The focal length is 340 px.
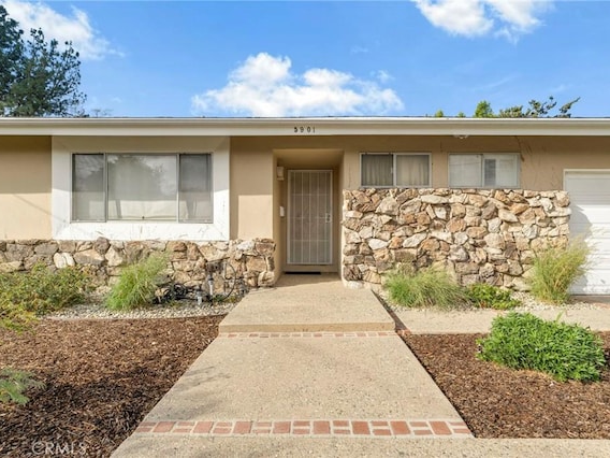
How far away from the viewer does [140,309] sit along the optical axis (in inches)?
211

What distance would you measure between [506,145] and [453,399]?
5.30m

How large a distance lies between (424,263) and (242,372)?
13.6ft

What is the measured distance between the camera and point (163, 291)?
5.77m

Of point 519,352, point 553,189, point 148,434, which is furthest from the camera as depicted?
point 553,189

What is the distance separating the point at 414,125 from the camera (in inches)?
228

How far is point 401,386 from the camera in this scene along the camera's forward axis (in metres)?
2.78

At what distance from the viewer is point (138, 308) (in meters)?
5.38

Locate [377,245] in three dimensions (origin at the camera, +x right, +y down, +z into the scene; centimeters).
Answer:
(131, 30, 616)

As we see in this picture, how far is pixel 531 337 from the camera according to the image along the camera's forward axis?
10.3 ft

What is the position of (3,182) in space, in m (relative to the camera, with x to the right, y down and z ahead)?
(-5.61, -0.87, 6.51)

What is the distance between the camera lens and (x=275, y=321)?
426cm

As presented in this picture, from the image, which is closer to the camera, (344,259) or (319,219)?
(344,259)

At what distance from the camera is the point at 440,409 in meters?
2.42

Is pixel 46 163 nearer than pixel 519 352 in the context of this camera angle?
No

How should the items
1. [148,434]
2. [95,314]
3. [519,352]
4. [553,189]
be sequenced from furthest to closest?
1. [553,189]
2. [95,314]
3. [519,352]
4. [148,434]

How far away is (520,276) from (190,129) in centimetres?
636

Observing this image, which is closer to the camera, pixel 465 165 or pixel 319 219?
pixel 465 165

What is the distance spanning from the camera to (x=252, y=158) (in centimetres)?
643

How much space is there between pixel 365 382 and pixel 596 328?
3489mm

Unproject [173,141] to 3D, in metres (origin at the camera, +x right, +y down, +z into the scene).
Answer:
(-2.42, -1.62, 6.39)

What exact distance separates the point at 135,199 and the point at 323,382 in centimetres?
524

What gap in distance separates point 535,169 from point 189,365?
658 centimetres
